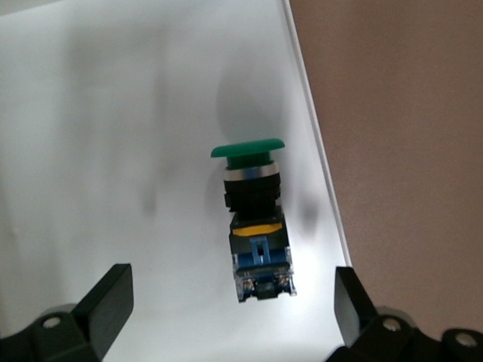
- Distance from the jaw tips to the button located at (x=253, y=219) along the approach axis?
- 7 mm more.
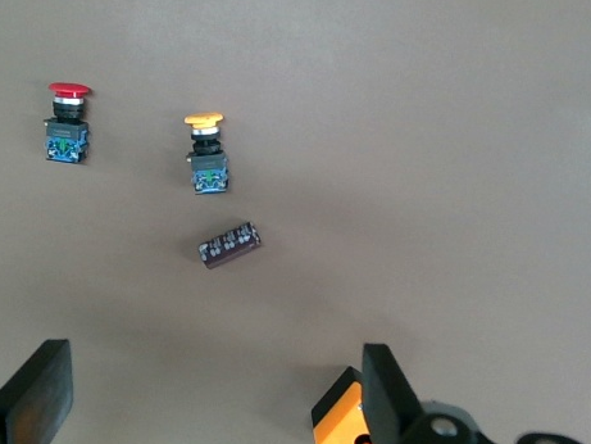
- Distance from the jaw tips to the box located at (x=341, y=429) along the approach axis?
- 317 mm more.
